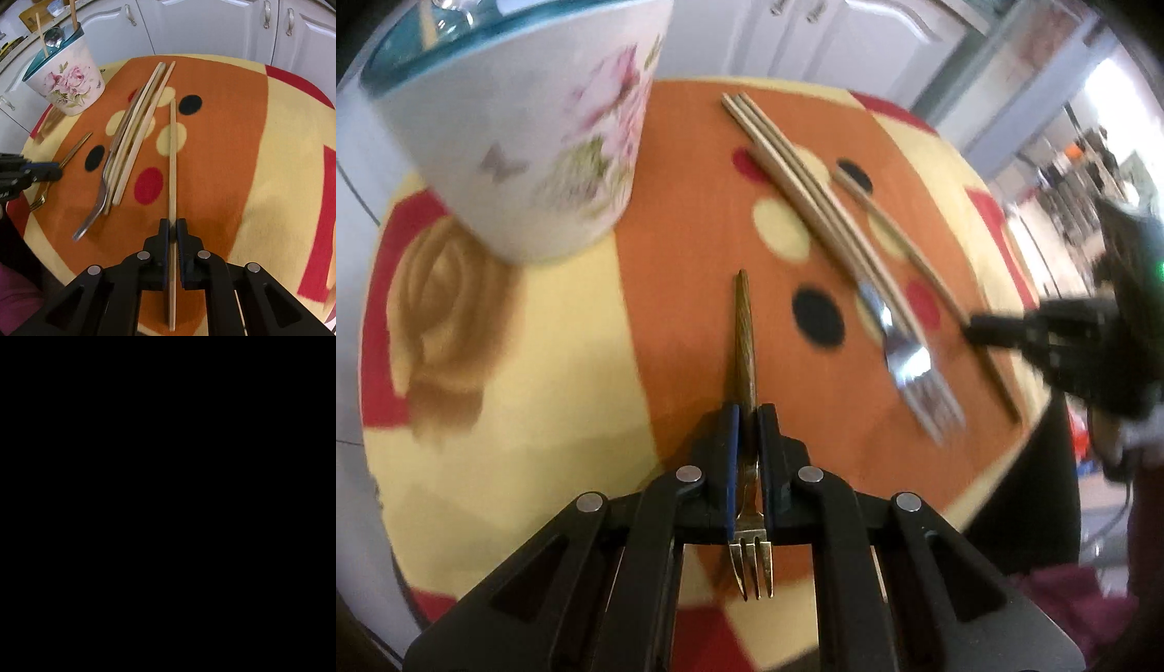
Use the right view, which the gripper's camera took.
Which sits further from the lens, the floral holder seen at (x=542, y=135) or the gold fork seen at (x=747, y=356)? the gold fork
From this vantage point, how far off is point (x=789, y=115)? about 21.3 centimetres
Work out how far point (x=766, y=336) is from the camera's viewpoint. about 14.3 centimetres
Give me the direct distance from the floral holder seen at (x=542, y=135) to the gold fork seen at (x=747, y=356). about 11.2 centimetres
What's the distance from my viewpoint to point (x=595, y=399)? about 11.5 centimetres
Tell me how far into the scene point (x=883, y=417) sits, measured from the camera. about 14.5 centimetres
